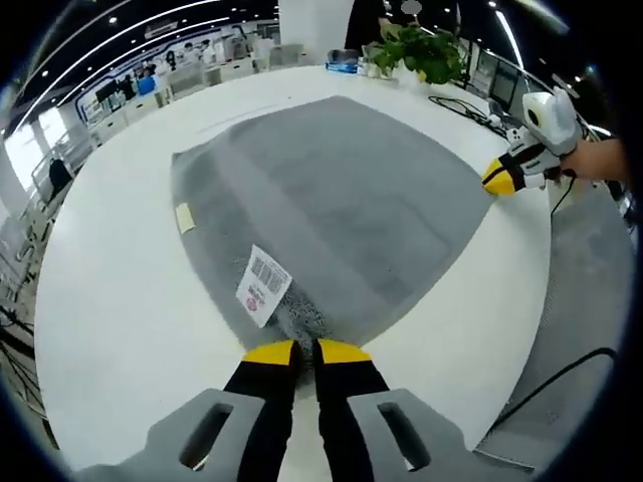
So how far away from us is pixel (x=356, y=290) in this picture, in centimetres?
The z-distance from the camera to pixel (x=356, y=290) is 14.8 cm.

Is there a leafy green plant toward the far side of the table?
Yes, there is.

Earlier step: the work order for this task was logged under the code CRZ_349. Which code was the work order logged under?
CRZ_349

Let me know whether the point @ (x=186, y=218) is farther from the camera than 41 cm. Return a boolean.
false

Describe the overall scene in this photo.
A gripper with yellow-tipped jaws reaches over a white table where a grey cloth is spread out, with a white printed label near the jaws. At the right, a hand is by another white, black and yellow device at the cloth's corner. A green plant and a large office with desks and ceiling lights are in the background.

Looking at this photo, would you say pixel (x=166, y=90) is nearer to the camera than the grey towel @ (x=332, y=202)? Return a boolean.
false

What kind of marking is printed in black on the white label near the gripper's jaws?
A barcode

